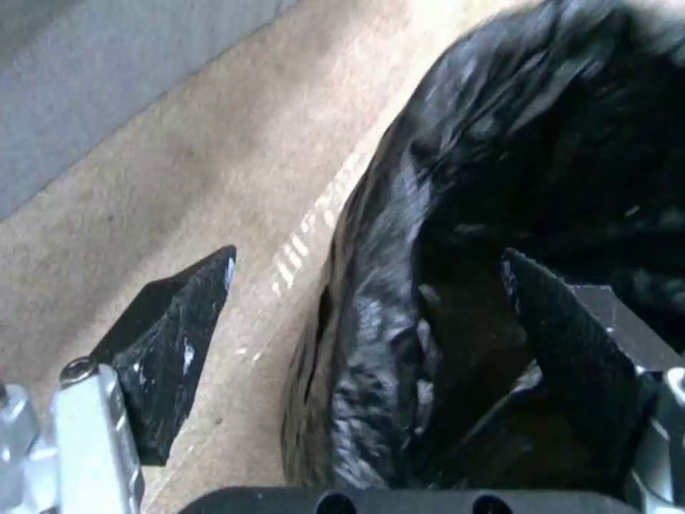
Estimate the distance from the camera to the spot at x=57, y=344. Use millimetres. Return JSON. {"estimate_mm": 297}
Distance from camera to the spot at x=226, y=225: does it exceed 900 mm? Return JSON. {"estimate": false}
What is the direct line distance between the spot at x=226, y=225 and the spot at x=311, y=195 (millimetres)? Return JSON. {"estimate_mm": 94}
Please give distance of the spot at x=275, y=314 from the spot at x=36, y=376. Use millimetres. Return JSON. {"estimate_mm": 201}
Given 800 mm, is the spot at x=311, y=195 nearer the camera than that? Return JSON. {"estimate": true}
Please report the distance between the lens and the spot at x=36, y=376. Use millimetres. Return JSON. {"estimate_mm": 289}
